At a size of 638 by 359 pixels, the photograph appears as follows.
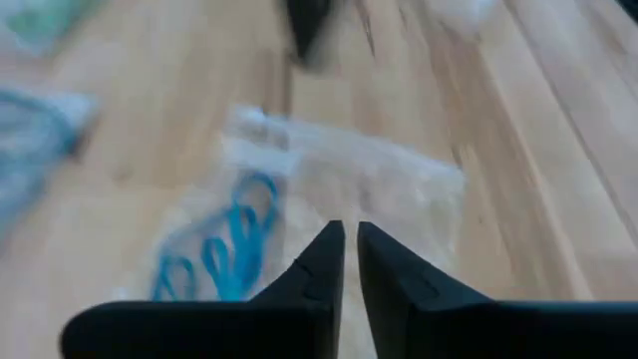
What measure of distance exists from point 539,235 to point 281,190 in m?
0.163

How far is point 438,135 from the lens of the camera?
23.6 centimetres

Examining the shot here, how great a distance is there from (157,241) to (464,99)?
0.243 m

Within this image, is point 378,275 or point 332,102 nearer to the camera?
point 378,275

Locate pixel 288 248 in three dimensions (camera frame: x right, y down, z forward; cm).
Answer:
(-1.8, 3.7, 18.1)

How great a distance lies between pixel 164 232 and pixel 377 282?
143 mm

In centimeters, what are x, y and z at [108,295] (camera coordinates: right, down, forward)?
(-10.7, 5.7, 16.0)

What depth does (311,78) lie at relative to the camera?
25.5 cm

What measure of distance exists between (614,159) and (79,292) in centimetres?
35.7

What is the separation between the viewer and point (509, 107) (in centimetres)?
25.9

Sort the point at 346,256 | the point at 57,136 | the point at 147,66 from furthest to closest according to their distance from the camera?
1. the point at 147,66
2. the point at 57,136
3. the point at 346,256

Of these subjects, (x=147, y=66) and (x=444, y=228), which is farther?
(x=147, y=66)

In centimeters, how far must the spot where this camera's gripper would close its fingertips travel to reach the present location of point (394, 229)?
9.1

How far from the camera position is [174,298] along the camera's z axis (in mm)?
163

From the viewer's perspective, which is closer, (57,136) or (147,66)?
(57,136)

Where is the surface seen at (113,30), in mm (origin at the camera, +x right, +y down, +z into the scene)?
(-173, -126, 265)

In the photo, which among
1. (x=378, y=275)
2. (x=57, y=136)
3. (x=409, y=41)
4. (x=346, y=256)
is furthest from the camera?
(x=409, y=41)

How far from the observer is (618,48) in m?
0.316

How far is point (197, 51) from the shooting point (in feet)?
0.854

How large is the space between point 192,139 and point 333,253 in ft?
0.555

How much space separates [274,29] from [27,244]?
23.4 cm

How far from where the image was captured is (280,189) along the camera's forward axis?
20.1cm

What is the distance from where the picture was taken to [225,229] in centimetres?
18.4

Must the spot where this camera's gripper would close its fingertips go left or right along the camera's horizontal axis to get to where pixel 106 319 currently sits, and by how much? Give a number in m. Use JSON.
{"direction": "left", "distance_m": 0.033}

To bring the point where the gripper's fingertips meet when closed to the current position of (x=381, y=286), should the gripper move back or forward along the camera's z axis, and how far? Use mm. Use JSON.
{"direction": "back", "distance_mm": 34}

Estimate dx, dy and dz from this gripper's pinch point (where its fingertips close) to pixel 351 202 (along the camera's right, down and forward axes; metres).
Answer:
(0.008, -0.006, 0.091)

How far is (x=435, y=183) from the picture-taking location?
21.3 cm
